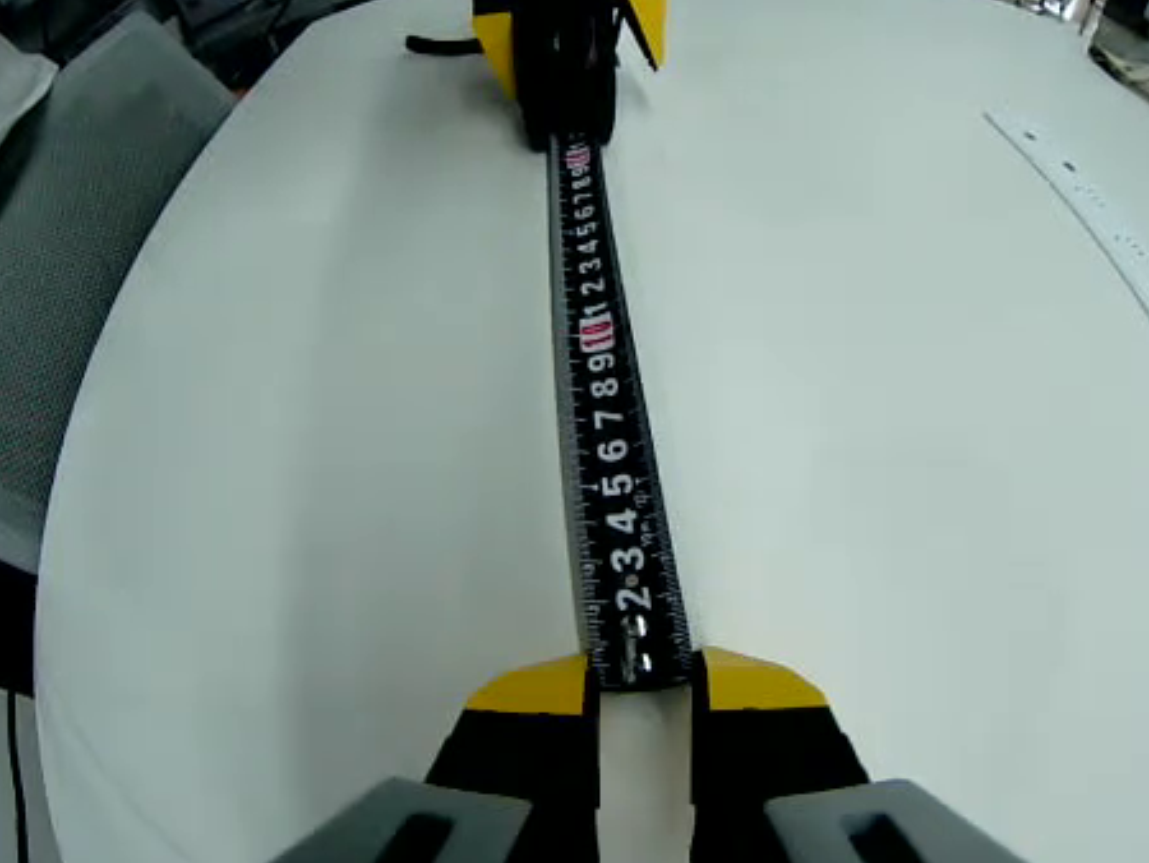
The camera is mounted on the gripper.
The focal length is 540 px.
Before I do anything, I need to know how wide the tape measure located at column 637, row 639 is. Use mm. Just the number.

24

